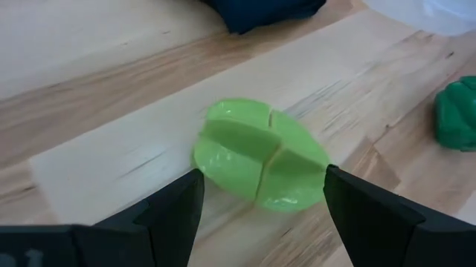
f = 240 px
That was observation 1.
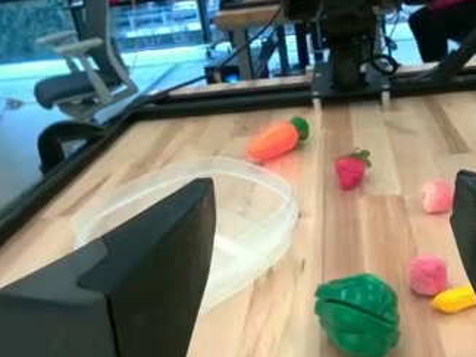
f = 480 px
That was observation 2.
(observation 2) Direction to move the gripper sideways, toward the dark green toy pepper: right.
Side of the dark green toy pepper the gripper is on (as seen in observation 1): left
